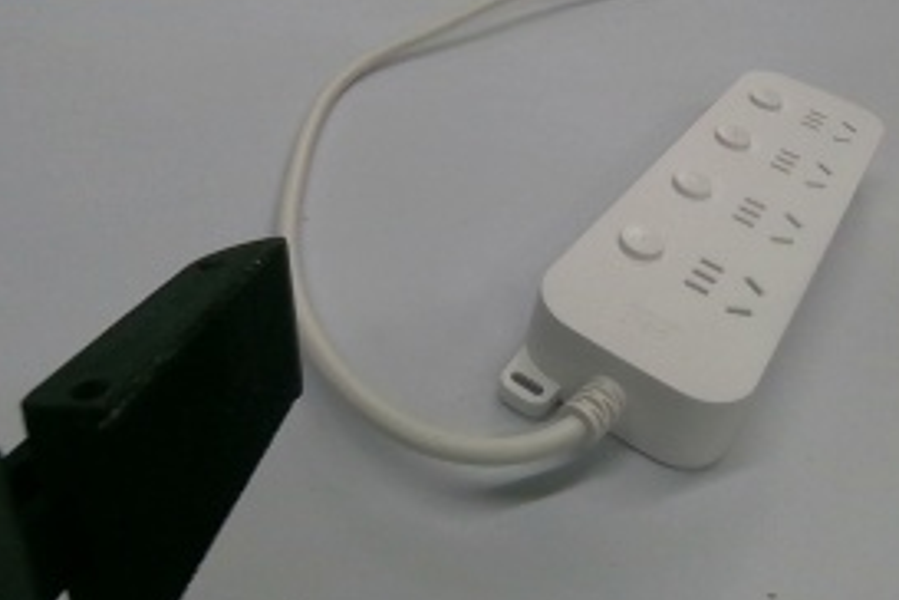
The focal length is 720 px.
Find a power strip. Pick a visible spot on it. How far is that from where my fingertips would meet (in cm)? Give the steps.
Where the fingertips would meet: pixel (595, 272), depth ≈ 11.4 cm
Power strip: pixel (670, 295), depth ≈ 21.2 cm
Forward = object depth - fingertip depth = 21.2 - 11.4 = 9.8 cm
Right of the fingertips ≈ 3.1 cm
Down from the fingertips ≈ 1.3 cm
Total distance = sqrt(forward^2 + right^2 + down^2) = sqrt(9.8^2 + 3.1^2 + 1.3^2) = 10.4 cm
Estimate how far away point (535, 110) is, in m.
0.337
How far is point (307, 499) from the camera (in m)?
0.181
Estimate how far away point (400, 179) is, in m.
0.285
